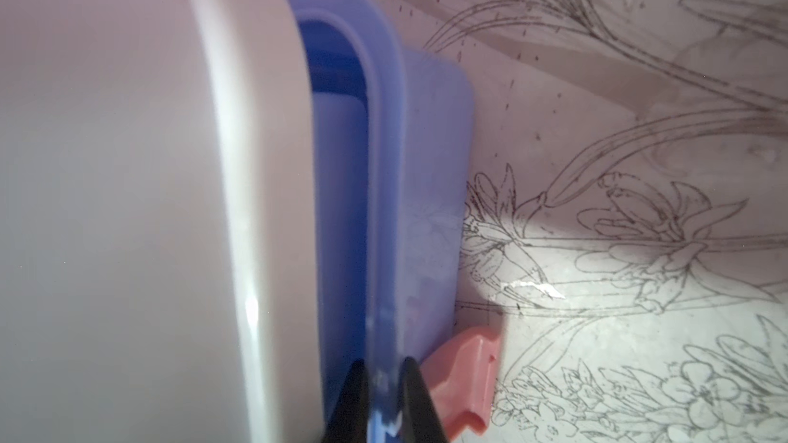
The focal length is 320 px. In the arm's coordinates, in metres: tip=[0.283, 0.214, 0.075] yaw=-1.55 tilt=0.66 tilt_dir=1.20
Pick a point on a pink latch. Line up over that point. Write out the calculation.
Pink latch: at (465, 369)
Spot straight below the gripper: (384, 378)
Offset right in the image ≈ 0.009 m
Offset up in the image ≈ -0.020 m (as if seen from straight overhead; perspective puts the point's pixel above the landing spot)
Image right, in the arm's axes = (cos(yaw), sin(yaw)) = (cos(-1.55), sin(-1.55)) = (0.021, -1.000)
Image up, in the arm's axes = (-sin(yaw), cos(yaw)) = (1.000, 0.021)
Move = offset right × image right + offset up × image up = 0.009 × (0.021, -1.000) + (-0.020) × (1.000, 0.021) = (-0.020, -0.009) m
Target = tip + move = (0.283, 0.214) + (-0.020, -0.009) = (0.263, 0.205) m
Length of the move = √((-0.020)² + (-0.009)²) = 0.022 m
Lined up already (within 0.02 m)? 0.022 ≥ 0.02, so no
